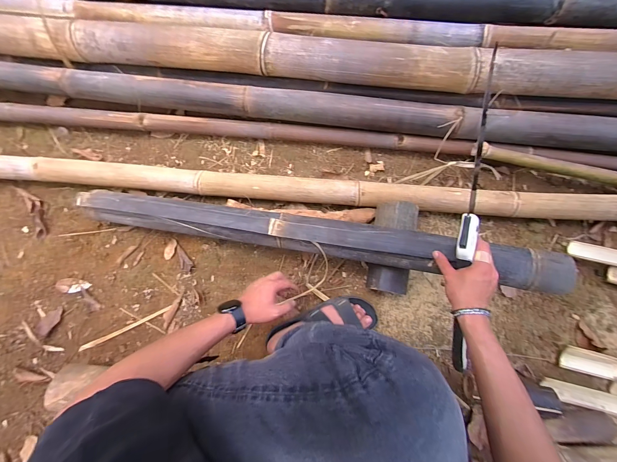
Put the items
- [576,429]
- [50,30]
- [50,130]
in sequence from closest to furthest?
[576,429] → [50,30] → [50,130]

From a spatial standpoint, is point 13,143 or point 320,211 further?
point 13,143

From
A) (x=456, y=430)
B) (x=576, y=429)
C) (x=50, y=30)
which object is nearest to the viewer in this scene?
(x=456, y=430)

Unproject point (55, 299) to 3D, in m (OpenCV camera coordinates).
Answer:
(-0.651, 0.176, 0.739)

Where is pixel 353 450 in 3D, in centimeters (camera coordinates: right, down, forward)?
(3.4, 16.4, 21.5)

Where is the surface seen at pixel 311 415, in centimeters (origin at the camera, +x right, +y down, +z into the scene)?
(0.2, 16.1, 25.0)

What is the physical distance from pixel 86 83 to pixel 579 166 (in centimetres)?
126.3

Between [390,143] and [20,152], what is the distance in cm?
108.1

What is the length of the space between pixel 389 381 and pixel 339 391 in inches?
1.74

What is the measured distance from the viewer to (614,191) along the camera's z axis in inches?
28.42

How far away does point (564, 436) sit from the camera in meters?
0.608

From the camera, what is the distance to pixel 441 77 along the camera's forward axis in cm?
67.9

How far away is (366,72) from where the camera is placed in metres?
0.680

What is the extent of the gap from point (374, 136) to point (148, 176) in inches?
23.82

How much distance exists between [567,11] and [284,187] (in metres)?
0.813

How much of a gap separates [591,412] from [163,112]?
132.5 cm

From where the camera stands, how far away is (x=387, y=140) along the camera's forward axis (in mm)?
775

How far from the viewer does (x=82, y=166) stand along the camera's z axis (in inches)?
29.03

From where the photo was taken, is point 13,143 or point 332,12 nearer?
point 332,12

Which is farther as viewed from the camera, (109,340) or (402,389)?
(109,340)

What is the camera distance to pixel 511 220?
759 mm

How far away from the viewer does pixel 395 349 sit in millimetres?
276

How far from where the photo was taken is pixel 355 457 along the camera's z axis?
0.213 m
